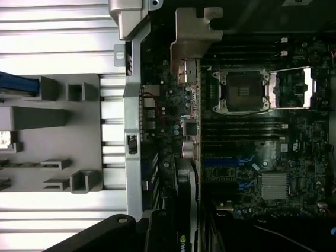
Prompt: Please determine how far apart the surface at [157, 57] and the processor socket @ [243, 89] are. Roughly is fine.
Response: Somewhere around 15 centimetres.

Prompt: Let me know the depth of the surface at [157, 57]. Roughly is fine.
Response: I'd say 39 centimetres.

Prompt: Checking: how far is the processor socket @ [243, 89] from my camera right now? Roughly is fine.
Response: The processor socket @ [243, 89] sits about 38 centimetres away.

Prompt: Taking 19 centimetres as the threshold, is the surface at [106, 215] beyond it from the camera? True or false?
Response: True

